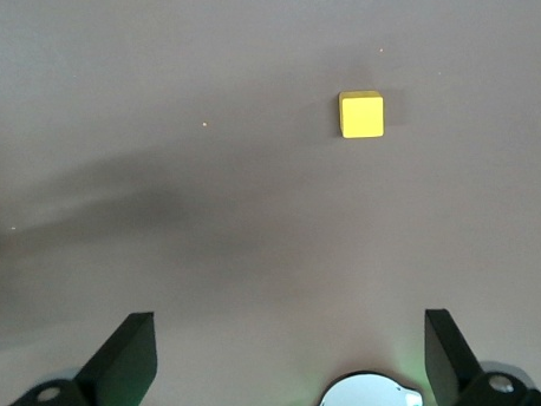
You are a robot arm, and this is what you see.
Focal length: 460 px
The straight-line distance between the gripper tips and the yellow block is 407 mm.
